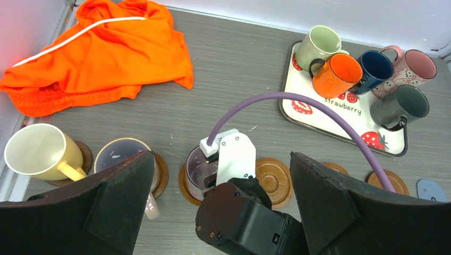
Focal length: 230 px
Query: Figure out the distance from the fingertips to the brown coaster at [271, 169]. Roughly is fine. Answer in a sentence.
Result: The Euclidean distance from the gripper fingertips to the brown coaster at [271, 169] is 38 cm.
